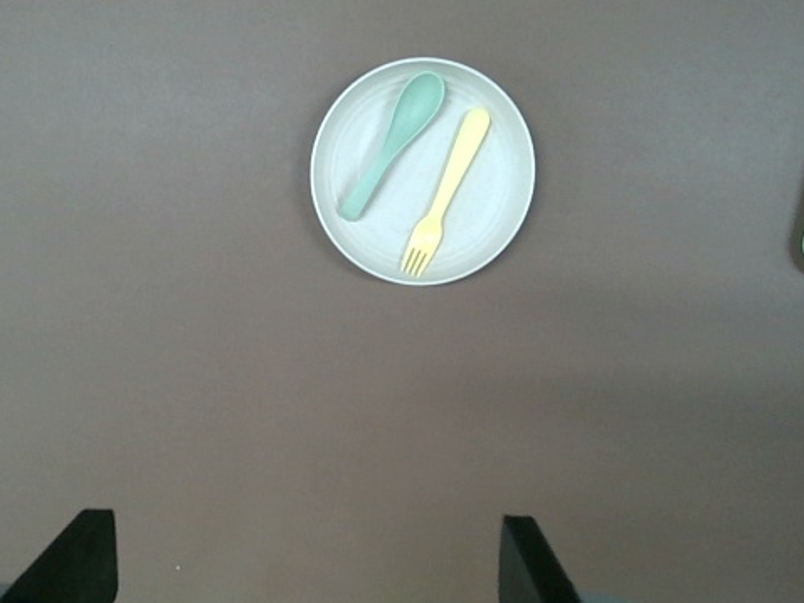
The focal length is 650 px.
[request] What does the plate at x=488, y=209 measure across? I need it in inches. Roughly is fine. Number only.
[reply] 8
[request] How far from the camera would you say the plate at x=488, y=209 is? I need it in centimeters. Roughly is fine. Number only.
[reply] 60
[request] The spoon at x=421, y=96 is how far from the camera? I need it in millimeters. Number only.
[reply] 577
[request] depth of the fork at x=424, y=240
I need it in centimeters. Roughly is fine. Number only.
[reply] 61
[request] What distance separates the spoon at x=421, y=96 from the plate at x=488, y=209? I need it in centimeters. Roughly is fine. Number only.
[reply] 12
